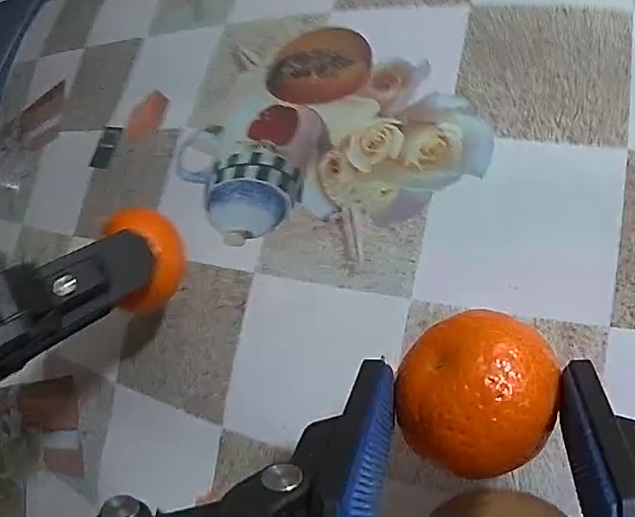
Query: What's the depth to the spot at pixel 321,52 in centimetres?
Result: 23.0 cm.
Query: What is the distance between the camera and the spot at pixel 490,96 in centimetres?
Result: 18.7 cm.
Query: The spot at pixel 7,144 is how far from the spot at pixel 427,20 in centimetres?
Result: 32.2 cm.
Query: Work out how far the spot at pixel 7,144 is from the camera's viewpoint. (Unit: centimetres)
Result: 35.9 cm.
